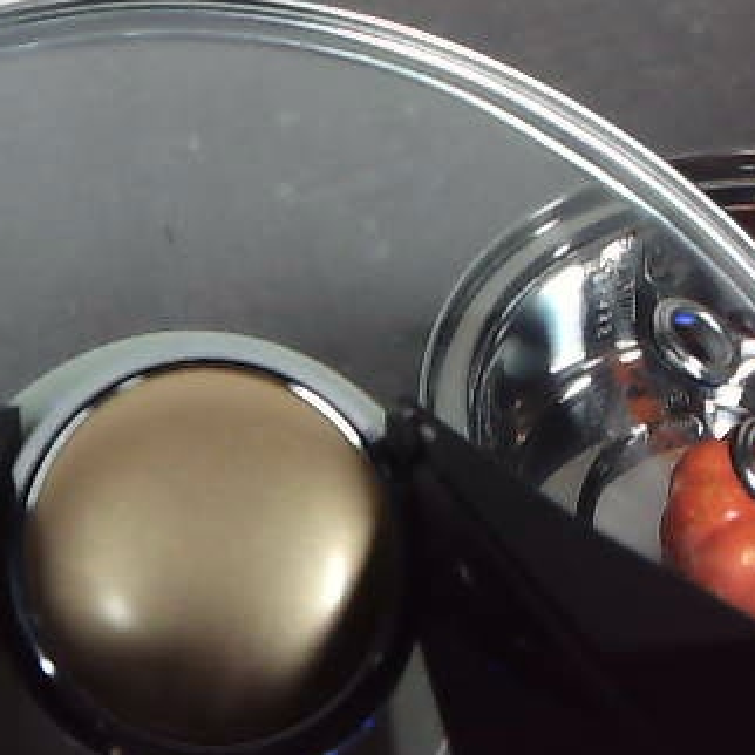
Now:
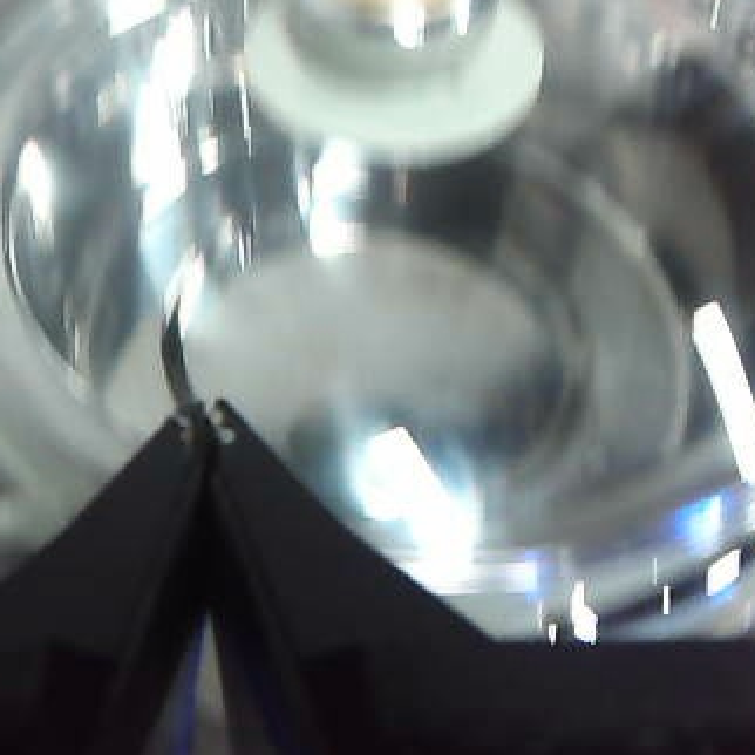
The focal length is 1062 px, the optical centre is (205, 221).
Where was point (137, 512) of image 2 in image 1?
on the gripper
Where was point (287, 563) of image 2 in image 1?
on the gripper
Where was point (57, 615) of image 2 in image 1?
on the gripper
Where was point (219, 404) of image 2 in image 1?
on the gripper
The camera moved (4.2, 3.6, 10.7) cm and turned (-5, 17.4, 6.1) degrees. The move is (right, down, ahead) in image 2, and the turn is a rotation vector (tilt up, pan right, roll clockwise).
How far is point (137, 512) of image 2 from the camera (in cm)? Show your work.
In image 1: it moves with the camera, so can't triangulate
Estimated depth ≈ 10.0 cm
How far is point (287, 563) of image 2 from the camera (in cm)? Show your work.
In image 1: it moves with the camera, so can't triangulate
Estimated depth ≈ 9.0 cm
